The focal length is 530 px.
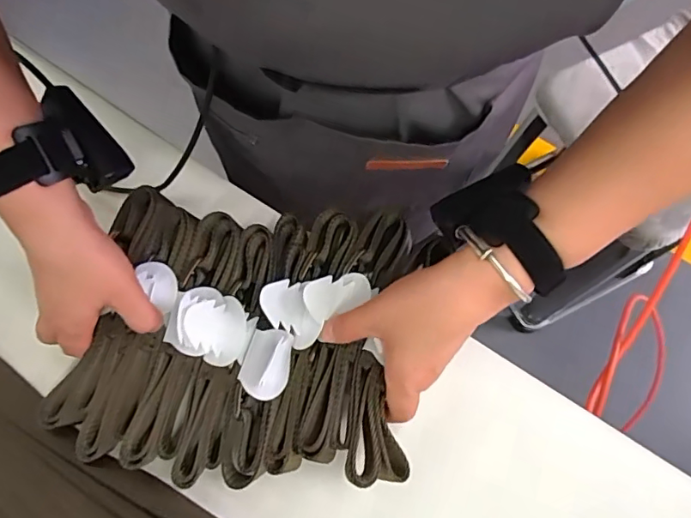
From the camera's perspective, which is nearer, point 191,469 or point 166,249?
point 191,469

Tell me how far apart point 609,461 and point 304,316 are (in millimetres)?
259

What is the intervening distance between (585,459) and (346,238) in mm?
252

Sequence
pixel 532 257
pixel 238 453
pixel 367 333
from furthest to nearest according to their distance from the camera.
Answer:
pixel 238 453 > pixel 367 333 > pixel 532 257

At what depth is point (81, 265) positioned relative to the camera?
0.334 m

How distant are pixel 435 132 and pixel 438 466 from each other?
10.57 inches

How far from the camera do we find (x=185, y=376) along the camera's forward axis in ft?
1.298

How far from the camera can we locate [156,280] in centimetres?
40.1

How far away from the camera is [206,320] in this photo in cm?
38.9

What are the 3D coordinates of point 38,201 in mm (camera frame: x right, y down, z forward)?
(-185, -34, 316)

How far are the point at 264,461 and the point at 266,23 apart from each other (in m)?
0.289

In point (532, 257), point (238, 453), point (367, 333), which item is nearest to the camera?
point (532, 257)

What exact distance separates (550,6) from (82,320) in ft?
1.078

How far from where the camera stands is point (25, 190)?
31.0 centimetres

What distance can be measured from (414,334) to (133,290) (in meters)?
0.190

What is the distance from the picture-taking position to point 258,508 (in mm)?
407

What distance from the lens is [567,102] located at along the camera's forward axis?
2.510 feet

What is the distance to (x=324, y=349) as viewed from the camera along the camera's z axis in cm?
38.5

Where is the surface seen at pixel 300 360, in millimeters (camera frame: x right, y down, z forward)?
(-34, 76, 392)

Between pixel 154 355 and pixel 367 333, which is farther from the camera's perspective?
pixel 154 355

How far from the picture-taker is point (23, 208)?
1.047ft

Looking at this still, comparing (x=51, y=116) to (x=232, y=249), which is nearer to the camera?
(x=51, y=116)

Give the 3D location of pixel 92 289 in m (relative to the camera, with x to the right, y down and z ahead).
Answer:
(-0.165, 0.020, 0.343)
